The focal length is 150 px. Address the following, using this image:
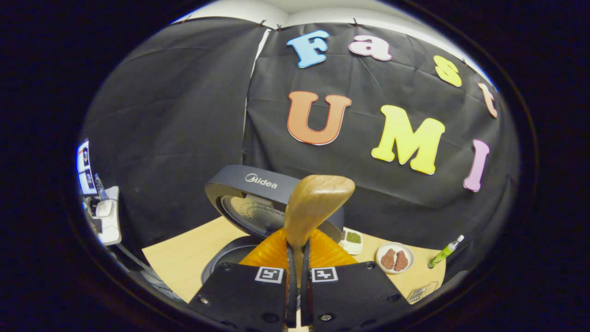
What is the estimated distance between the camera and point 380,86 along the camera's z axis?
1.728 feet

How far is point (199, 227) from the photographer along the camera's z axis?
1.404ft

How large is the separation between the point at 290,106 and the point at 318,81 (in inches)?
8.20

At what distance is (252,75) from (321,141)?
0.618 metres

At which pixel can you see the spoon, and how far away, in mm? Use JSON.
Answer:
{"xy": [313, 203], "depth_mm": 82}

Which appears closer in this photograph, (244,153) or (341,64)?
(341,64)

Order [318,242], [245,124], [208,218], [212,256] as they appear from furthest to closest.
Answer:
[208,218]
[245,124]
[212,256]
[318,242]

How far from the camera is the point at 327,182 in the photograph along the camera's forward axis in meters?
0.084

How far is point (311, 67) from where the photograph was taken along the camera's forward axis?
0.589 meters

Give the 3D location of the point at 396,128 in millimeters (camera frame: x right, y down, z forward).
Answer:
(478, -217, 560)

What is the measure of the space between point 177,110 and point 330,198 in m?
1.031

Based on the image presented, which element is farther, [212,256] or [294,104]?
[294,104]

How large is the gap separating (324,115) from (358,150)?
25.3 cm

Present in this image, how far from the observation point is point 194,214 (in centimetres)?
87.5

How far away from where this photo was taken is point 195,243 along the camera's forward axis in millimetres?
349

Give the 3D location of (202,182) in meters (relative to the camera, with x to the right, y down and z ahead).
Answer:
(-0.587, 0.098, 0.792)

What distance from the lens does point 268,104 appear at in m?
0.729

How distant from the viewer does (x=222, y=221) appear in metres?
0.492
